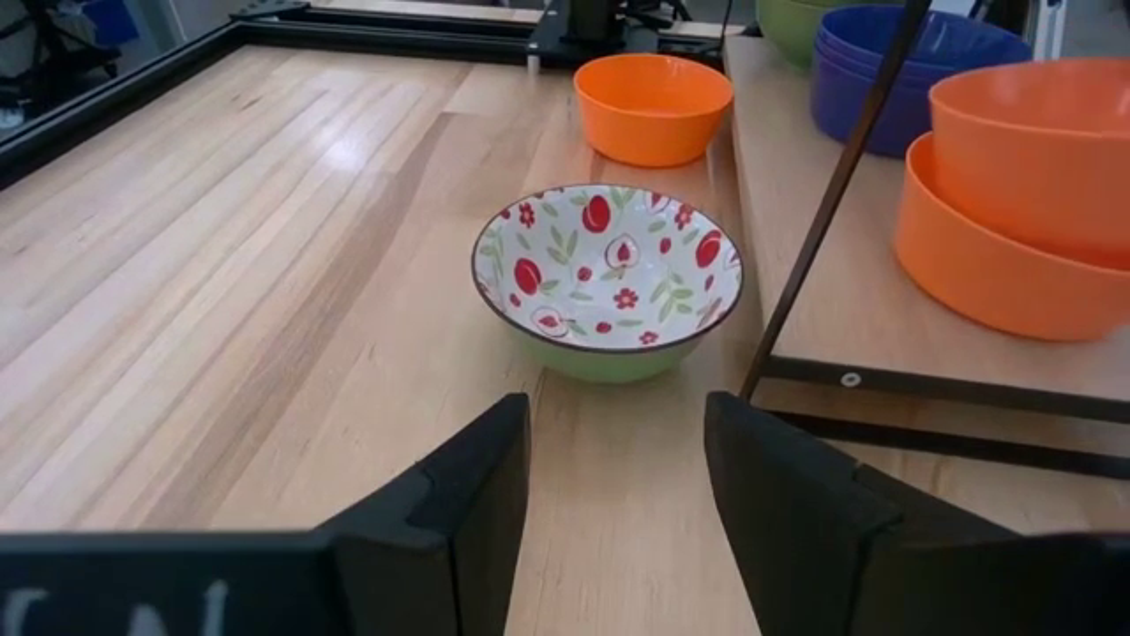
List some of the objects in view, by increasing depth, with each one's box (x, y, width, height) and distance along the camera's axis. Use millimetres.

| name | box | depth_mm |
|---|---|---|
| orange bowl | [930, 58, 200, 212] | 204 |
| orange bowl | [895, 132, 235, 209] | 214 |
| wooden shelf | [726, 37, 404, 362] | 252 |
| floral patterned bowl | [471, 184, 271, 198] | 306 |
| dark blue bowl | [810, 49, 120, 108] | 350 |
| dark blue bowl | [817, 5, 214, 76] | 372 |
| orange bowl | [574, 53, 159, 115] | 473 |

